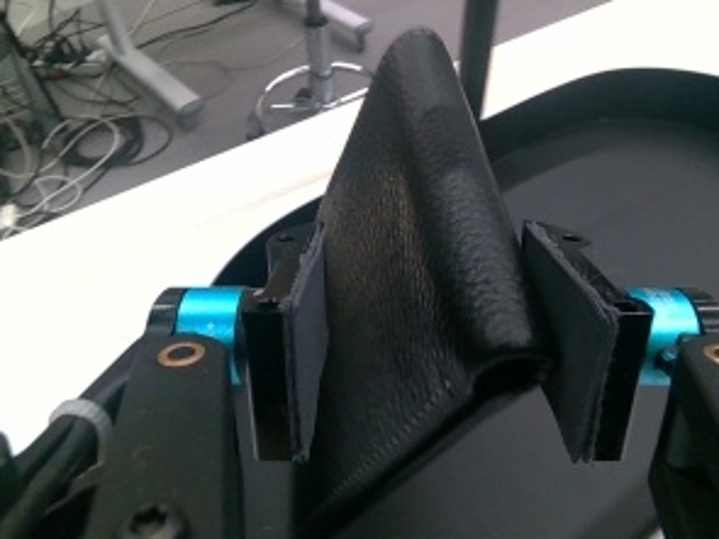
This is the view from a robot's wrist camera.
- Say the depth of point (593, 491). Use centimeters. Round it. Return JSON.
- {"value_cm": 16}
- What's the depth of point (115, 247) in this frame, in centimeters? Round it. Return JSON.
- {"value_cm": 26}
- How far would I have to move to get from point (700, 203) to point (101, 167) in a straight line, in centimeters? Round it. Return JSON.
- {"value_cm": 131}
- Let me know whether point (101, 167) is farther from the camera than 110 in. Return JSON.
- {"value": false}
